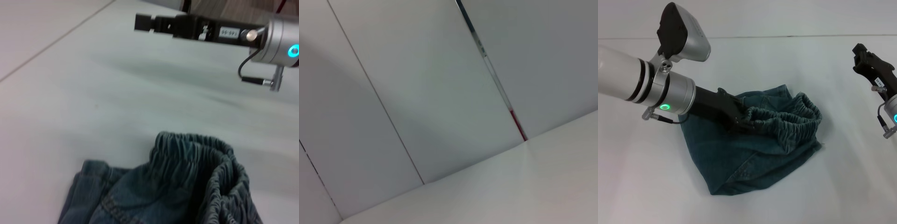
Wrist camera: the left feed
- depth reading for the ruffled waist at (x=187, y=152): 0.291 m
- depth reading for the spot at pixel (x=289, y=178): 0.345 m
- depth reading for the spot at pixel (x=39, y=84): 0.422 m
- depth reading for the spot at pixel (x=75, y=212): 0.276 m
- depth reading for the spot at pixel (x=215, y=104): 0.434 m
